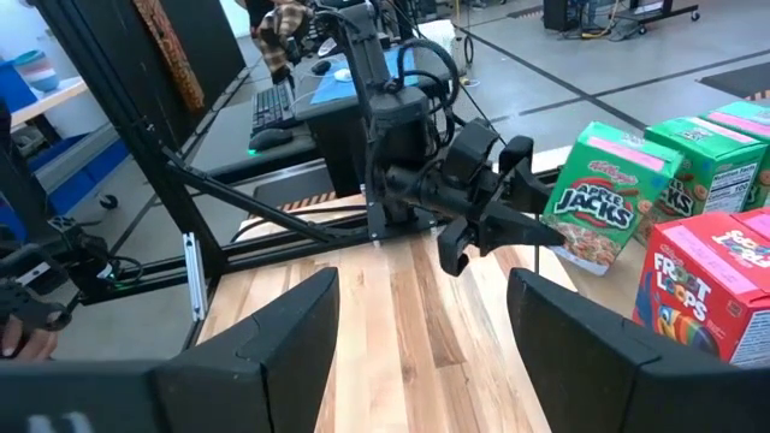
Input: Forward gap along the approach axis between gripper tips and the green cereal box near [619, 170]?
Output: 8.3 in
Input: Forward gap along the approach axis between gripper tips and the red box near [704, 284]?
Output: 3.4 in
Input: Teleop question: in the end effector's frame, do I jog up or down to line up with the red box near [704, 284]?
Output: down
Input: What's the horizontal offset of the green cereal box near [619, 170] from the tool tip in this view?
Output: right by 6.8 in
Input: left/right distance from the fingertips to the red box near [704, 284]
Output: right by 6.2 in
